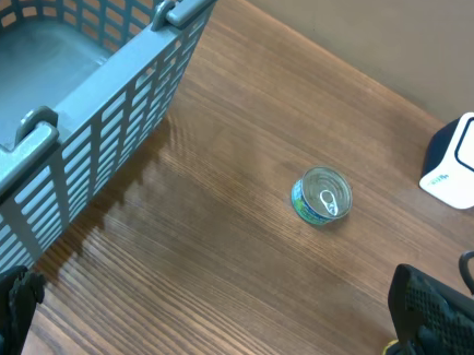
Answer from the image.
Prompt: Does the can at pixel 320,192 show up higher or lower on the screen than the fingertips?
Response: higher

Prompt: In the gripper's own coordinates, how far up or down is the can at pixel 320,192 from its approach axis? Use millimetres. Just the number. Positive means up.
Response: -175

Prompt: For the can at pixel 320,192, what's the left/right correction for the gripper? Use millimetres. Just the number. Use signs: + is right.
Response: 143

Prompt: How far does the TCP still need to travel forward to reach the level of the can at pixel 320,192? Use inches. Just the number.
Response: 13.1

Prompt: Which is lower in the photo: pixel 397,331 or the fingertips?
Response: pixel 397,331

